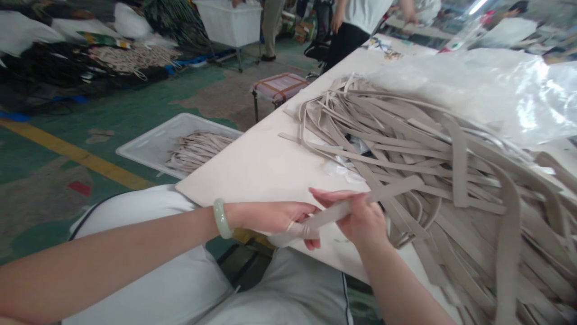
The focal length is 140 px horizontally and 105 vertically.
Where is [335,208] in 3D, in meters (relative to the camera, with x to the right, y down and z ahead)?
(0.072, 0.092, 0.224)

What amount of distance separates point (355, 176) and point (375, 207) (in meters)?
0.176

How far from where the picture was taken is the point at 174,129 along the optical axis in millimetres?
947

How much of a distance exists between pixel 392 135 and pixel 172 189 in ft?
1.879

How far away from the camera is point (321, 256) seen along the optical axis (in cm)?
26.7

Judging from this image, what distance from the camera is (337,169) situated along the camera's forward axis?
382mm

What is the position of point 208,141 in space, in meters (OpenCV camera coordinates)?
(-0.521, -0.194, 0.905)

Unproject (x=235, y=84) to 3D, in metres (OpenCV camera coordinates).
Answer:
(-0.748, -1.484, 1.963)

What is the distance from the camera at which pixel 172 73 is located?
179.3 centimetres

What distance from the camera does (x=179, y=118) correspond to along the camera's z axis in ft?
3.009

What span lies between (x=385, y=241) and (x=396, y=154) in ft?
0.975

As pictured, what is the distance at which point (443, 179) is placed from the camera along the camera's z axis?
1.053ft

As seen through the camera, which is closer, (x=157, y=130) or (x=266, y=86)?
(x=157, y=130)

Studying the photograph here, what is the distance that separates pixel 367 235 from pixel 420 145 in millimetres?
318

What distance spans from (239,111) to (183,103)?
586mm

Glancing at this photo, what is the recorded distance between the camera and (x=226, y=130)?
40.00 inches

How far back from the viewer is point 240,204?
0.198 metres

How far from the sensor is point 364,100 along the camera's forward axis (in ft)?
1.435

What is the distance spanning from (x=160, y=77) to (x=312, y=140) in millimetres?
2421
